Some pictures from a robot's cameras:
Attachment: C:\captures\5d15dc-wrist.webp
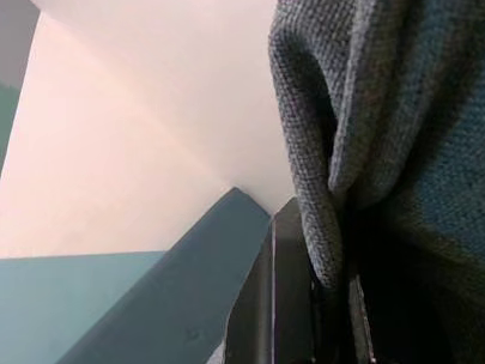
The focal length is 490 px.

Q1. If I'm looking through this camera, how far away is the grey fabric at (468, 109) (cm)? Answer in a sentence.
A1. From the viewpoint of this photo, the grey fabric at (468, 109) is 6.0 centimetres away.

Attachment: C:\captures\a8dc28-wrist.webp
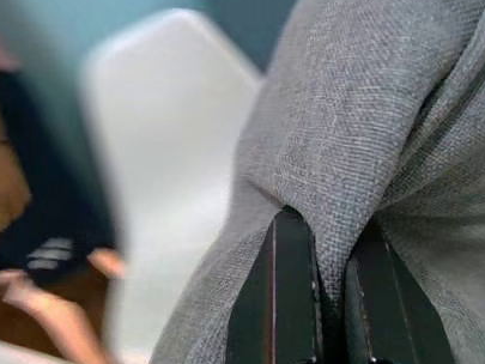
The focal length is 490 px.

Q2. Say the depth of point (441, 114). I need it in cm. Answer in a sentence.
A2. In this image, the depth of point (441, 114) is roughly 8.7 centimetres.

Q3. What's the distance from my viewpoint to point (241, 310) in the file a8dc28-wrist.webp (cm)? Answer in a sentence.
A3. The distance from the camera to point (241, 310) in the file a8dc28-wrist.webp is 7.5 centimetres.

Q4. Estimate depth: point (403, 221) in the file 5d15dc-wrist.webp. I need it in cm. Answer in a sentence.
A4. Judging by eye, point (403, 221) in the file 5d15dc-wrist.webp is 7.7 centimetres from the camera.

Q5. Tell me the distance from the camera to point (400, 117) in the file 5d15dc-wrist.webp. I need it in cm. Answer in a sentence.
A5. The distance from the camera to point (400, 117) in the file 5d15dc-wrist.webp is 6.3 centimetres.

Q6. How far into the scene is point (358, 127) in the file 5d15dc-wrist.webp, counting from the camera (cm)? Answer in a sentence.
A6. Judging by eye, point (358, 127) in the file 5d15dc-wrist.webp is 6.5 centimetres from the camera.

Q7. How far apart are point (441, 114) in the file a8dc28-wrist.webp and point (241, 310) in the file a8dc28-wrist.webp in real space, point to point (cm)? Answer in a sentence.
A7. The actual distance between point (441, 114) in the file a8dc28-wrist.webp and point (241, 310) in the file a8dc28-wrist.webp is close to 5.0 centimetres.

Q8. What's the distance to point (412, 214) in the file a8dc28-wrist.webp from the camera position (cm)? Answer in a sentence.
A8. Measured from the camera, point (412, 214) in the file a8dc28-wrist.webp is 10.4 centimetres away.

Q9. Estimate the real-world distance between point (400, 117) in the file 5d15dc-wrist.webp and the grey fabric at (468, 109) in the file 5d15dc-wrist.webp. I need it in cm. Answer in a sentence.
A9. The distance from point (400, 117) in the file 5d15dc-wrist.webp to the grey fabric at (468, 109) in the file 5d15dc-wrist.webp is 0.9 centimetres.

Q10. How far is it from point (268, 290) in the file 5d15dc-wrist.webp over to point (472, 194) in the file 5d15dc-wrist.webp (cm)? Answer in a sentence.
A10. The direct distance between point (268, 290) in the file 5d15dc-wrist.webp and point (472, 194) in the file 5d15dc-wrist.webp works out to 3.2 centimetres.

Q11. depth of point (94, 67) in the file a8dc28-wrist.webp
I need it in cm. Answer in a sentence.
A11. Looking through the camera, point (94, 67) in the file a8dc28-wrist.webp is about 92.0 centimetres away.

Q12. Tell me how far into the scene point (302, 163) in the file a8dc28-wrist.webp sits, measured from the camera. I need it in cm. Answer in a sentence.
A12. The distance from the camera to point (302, 163) in the file a8dc28-wrist.webp is 9.3 centimetres.

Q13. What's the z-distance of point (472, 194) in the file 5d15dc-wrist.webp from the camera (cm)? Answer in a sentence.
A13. From where the picture was taken, point (472, 194) in the file 5d15dc-wrist.webp is about 6.5 centimetres away.

